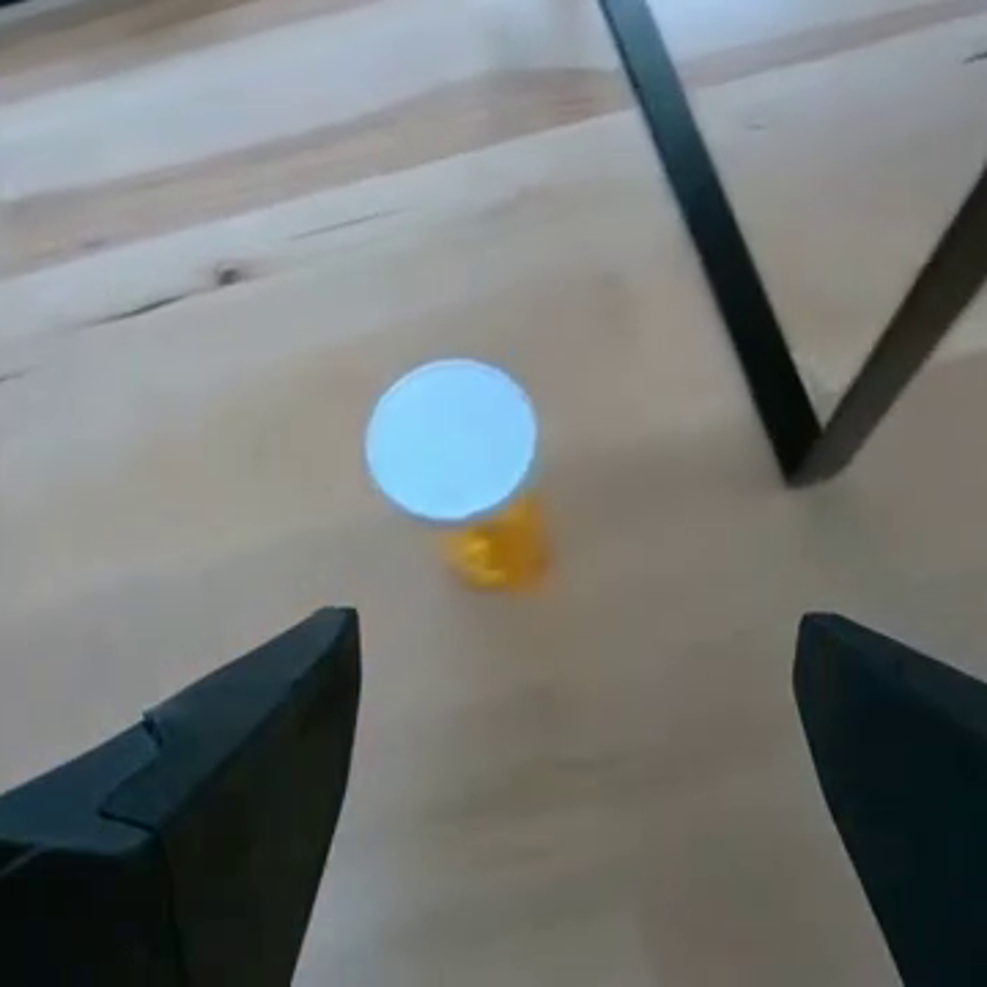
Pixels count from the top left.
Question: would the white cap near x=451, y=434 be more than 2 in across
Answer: nope

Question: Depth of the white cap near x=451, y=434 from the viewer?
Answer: 13.9 cm

